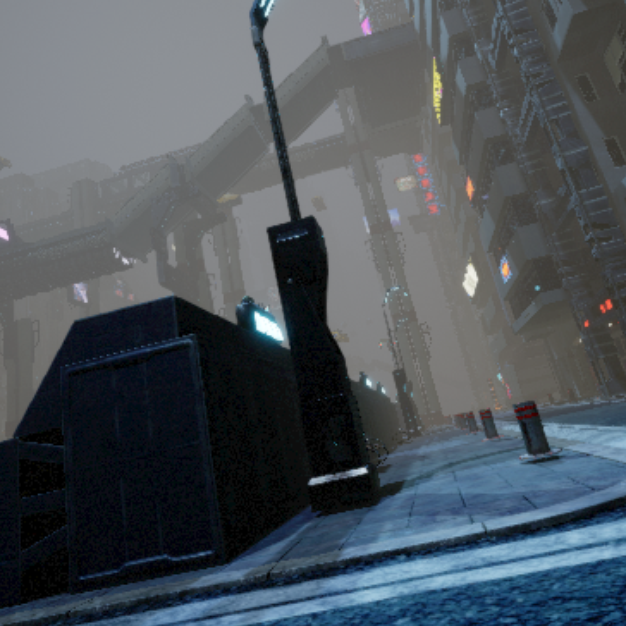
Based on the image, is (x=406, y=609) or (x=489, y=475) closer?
(x=406, y=609)

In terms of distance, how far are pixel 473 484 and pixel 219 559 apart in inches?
98.7

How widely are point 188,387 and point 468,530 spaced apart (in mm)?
2229

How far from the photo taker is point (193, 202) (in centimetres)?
4053

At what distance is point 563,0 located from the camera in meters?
19.0

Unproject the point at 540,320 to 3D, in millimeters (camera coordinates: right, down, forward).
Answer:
(11752, 203, 28497)

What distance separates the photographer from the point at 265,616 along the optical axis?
258 centimetres

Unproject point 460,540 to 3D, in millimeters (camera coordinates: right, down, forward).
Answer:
(804, 1211, 3183)

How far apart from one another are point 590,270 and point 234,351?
21955 mm

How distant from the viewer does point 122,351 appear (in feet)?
14.9

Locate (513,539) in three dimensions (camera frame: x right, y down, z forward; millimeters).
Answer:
(1056, 1160, 3066)

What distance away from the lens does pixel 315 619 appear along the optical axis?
237 cm

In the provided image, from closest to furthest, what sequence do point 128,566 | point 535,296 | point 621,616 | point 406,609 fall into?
point 621,616
point 406,609
point 128,566
point 535,296

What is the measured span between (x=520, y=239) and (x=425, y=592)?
23.2 m

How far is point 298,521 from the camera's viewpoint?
18.0 feet

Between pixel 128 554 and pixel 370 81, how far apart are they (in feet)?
140

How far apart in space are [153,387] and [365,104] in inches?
1760

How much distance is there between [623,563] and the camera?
7.17 feet

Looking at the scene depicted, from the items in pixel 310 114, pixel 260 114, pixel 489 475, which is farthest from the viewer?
pixel 310 114

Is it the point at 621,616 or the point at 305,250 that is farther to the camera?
the point at 305,250

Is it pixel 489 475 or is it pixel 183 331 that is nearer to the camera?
pixel 183 331

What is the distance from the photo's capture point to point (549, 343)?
36.6m

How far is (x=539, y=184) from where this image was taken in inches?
897
